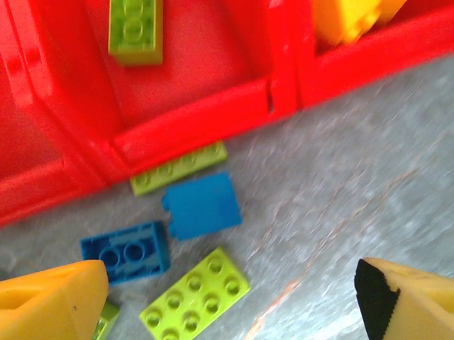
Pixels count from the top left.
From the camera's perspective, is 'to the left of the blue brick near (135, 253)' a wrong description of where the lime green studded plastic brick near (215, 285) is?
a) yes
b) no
a)

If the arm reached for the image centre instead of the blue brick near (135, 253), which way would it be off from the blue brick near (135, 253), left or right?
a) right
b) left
a)

